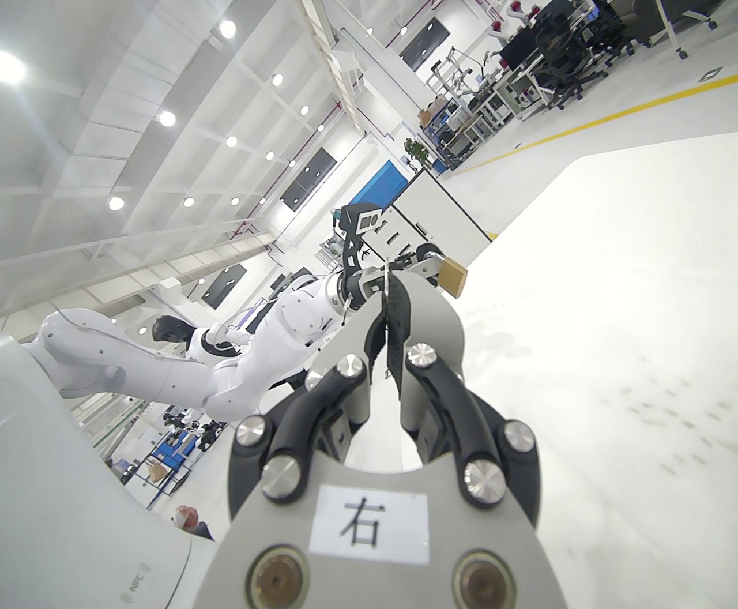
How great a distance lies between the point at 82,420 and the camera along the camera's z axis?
3.974 meters

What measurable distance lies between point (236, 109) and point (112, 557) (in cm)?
531.5

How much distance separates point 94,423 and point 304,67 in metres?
7.027

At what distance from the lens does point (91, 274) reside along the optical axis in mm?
3894

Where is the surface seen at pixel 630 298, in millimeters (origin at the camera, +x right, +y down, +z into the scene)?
(261, 9, 269)

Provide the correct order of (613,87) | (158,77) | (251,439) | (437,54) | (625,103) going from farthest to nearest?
(437,54) → (158,77) → (613,87) → (625,103) → (251,439)

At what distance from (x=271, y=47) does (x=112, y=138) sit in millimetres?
2529

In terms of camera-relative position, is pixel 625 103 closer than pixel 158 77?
Yes

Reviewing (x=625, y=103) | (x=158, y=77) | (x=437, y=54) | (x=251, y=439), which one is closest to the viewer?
(x=251, y=439)

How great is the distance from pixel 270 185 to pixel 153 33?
350.1 cm

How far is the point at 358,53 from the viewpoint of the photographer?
181.84 inches

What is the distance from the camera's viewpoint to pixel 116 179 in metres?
3.313

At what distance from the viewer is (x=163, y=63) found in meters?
2.782

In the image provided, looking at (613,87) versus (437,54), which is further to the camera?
(437,54)

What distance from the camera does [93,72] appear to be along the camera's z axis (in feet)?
7.601

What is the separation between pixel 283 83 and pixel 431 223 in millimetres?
4473

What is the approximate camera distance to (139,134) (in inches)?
124.39

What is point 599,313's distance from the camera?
287mm

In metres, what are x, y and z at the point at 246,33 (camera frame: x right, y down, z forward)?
(-1.640, -3.295, 3.298)

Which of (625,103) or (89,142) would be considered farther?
(89,142)

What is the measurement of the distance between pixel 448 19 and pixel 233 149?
4997 mm

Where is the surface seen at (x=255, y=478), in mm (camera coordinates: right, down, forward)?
(-27, 44, 61)

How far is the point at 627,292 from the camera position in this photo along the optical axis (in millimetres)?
276
